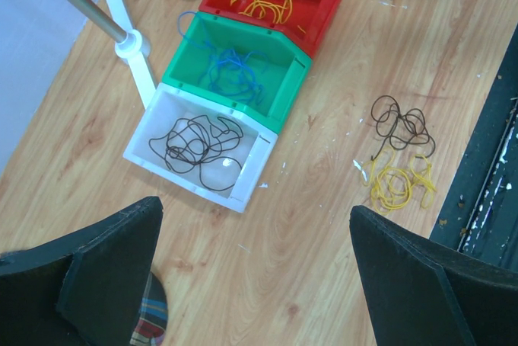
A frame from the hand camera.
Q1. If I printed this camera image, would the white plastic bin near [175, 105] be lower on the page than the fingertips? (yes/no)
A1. no

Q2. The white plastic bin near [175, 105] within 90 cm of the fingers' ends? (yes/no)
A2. yes

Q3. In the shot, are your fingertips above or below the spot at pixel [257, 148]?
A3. below

